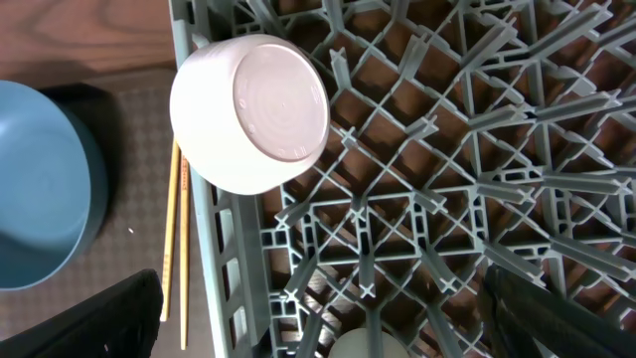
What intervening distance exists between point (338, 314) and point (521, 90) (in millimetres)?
260

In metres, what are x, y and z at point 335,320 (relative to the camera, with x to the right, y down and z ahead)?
(0.020, 0.139, 0.313)

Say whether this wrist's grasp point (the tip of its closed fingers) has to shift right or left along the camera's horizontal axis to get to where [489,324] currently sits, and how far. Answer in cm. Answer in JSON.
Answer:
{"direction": "right", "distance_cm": 4.9}

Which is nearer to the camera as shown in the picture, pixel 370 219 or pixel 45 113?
pixel 370 219

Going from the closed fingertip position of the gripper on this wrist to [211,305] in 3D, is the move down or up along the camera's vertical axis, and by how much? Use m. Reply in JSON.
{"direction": "down", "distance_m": 0.055}

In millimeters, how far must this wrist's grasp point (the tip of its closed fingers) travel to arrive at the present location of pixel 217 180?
146

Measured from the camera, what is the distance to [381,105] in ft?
0.947

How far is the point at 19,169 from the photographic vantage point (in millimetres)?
359

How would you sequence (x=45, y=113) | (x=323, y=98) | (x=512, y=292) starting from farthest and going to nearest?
(x=45, y=113) > (x=323, y=98) > (x=512, y=292)

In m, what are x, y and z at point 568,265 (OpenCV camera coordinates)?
(0.216, 0.074, 0.271)

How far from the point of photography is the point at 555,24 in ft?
0.863

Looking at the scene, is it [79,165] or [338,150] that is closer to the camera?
[338,150]

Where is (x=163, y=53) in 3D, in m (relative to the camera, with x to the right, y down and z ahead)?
(-0.157, -0.129, 0.333)

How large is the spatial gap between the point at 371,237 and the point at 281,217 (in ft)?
0.320

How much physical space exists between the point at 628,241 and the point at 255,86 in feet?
1.029

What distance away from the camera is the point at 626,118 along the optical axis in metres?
0.256

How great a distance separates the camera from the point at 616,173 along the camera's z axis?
25.8 cm

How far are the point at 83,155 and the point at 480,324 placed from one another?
0.387 metres

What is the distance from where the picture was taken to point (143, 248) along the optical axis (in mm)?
342

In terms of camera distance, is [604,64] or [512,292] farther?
[604,64]

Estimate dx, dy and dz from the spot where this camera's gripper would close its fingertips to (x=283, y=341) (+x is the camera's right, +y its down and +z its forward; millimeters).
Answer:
(-31, 128, 224)

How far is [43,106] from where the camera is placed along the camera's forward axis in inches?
12.77

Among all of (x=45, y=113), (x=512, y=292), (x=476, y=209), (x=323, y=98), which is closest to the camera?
(x=512, y=292)

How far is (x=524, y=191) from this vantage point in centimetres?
20.5

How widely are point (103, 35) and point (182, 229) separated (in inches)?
8.83

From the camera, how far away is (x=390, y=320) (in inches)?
11.89

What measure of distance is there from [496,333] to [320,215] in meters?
0.222
